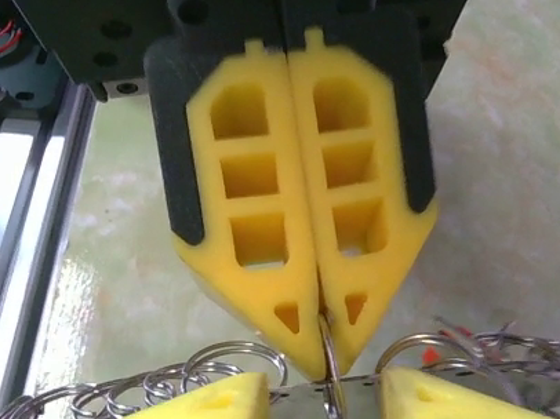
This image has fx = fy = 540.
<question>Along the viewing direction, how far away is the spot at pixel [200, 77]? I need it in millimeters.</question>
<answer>It's 101 mm away.</answer>
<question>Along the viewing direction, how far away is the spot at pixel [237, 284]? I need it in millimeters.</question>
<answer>It's 101 mm away.</answer>
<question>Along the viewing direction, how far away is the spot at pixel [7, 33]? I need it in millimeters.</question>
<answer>It's 354 mm away.</answer>
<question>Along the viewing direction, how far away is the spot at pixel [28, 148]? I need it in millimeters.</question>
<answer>It's 329 mm away.</answer>
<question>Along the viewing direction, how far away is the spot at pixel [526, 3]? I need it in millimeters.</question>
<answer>It's 440 mm away.</answer>
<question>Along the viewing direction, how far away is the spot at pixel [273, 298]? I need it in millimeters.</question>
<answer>It's 101 mm away.</answer>
